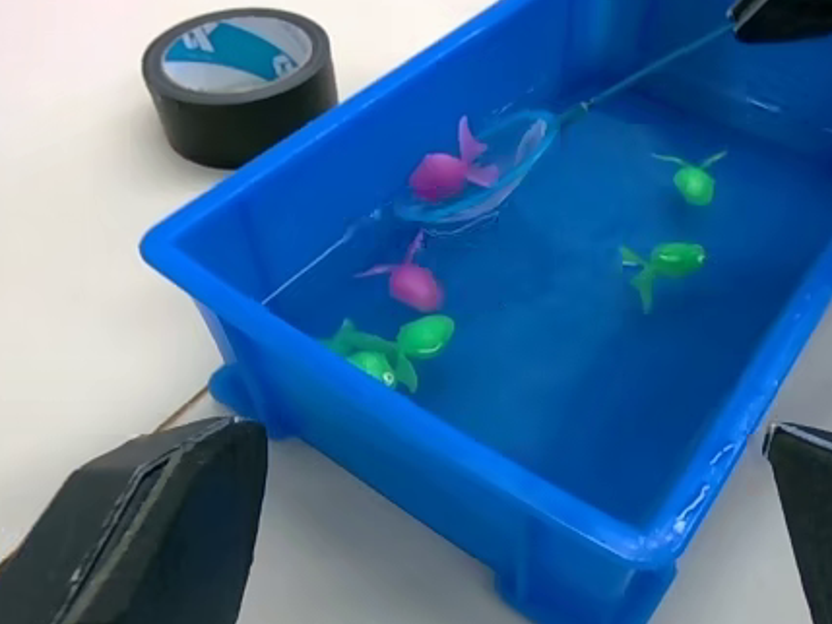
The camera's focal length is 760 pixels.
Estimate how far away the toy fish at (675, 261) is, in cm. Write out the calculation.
Physical span ≈ 3.2 cm
Edge pixels: (630, 281), (703, 249)
Span in pixels = √((703 - 630)² + (281 - 249)²) = 80 px
Depth = focal length · physical span / span in pixels = 760 · 3.2 / 80 = 30.4 cm
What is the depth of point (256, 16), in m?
0.382
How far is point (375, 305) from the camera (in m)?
0.288
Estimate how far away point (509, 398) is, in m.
0.270
